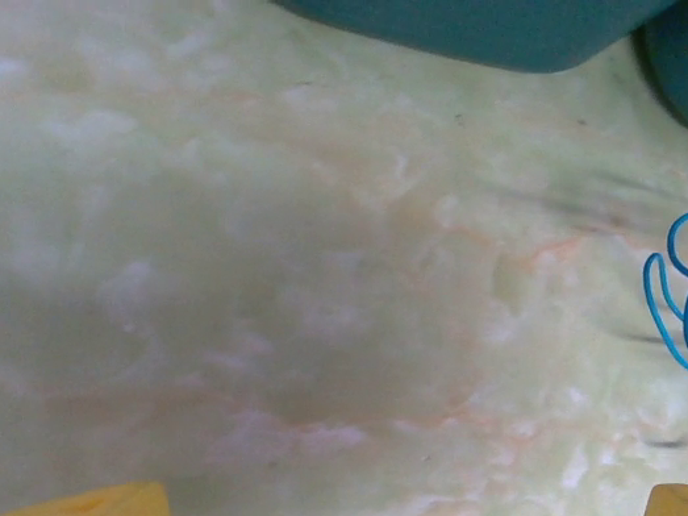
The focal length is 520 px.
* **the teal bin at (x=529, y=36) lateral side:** right
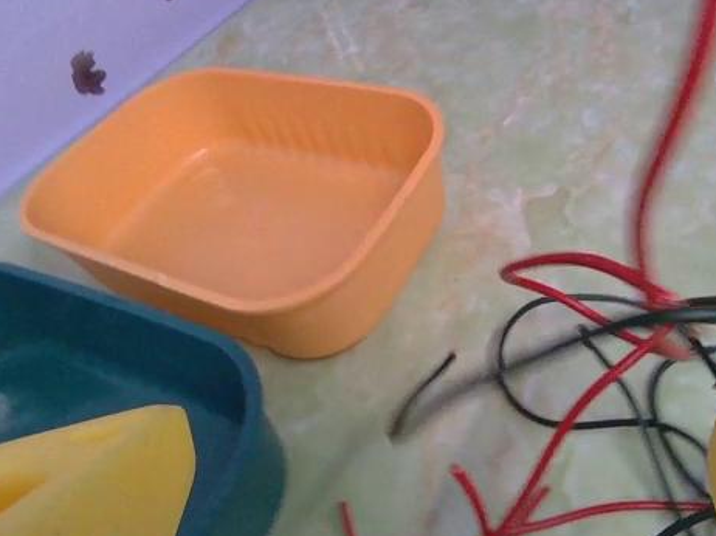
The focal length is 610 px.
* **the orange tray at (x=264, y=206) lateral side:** left
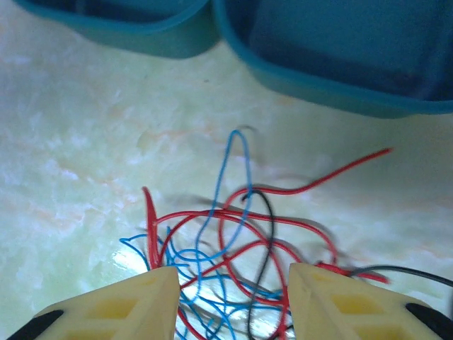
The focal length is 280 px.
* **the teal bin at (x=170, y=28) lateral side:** left
